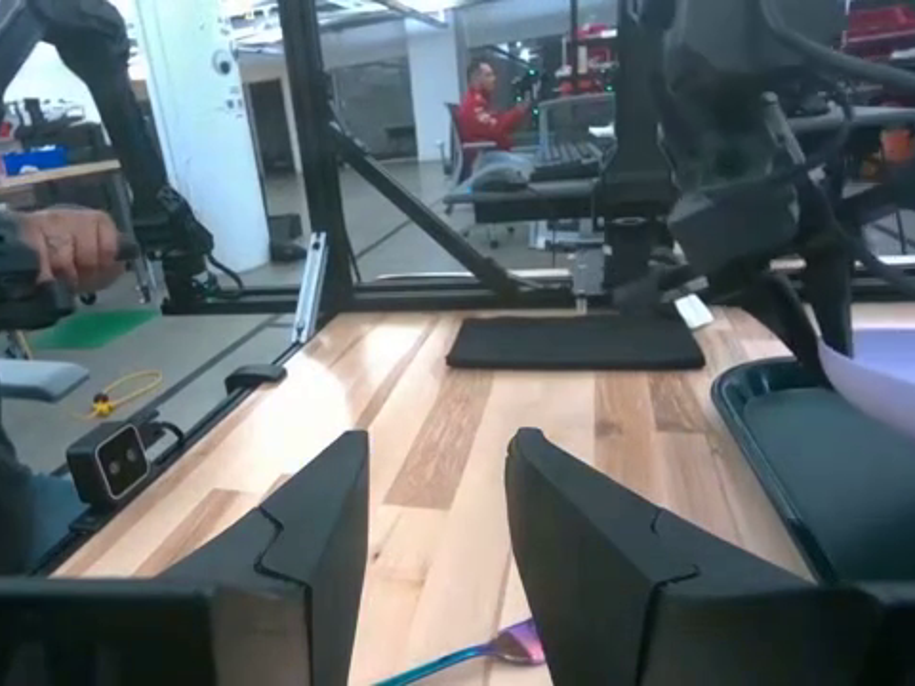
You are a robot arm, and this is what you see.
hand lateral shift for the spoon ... 5.2 centimeters right
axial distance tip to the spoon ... 12.7 centimeters
